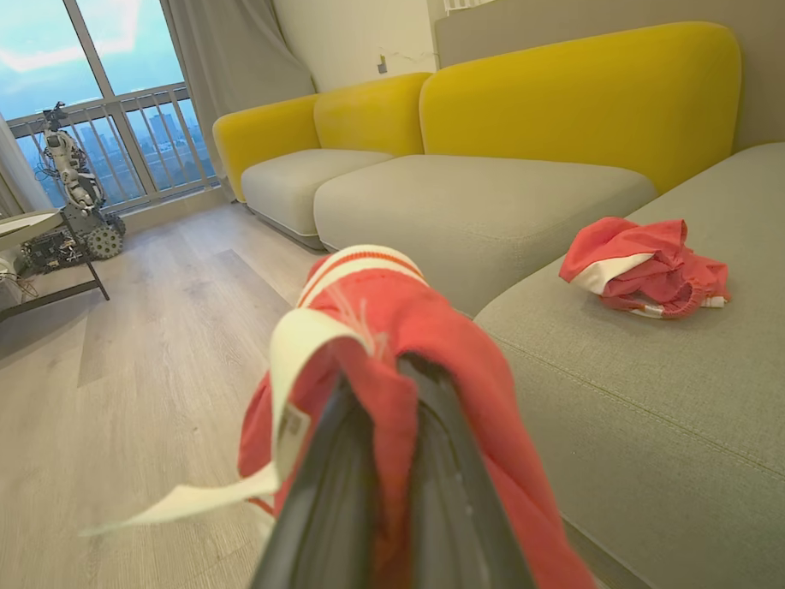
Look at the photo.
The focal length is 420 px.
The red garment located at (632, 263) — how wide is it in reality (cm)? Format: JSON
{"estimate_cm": 11.1}
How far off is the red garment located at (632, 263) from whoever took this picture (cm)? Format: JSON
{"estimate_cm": 48.5}
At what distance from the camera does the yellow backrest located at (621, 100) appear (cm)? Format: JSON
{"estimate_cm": 113.1}
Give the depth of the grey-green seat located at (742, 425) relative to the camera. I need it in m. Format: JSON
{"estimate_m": 0.379}
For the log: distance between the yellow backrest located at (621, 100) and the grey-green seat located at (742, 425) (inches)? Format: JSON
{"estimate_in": 39.7}
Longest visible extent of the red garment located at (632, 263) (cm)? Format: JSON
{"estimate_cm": 19.4}
